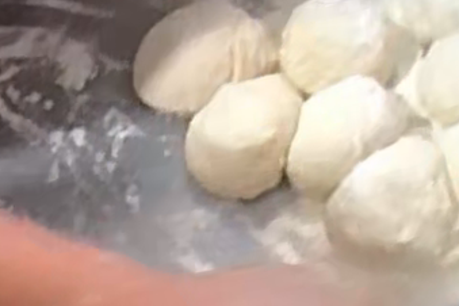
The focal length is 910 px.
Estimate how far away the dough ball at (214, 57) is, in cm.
46.3
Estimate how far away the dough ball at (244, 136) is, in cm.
44.1
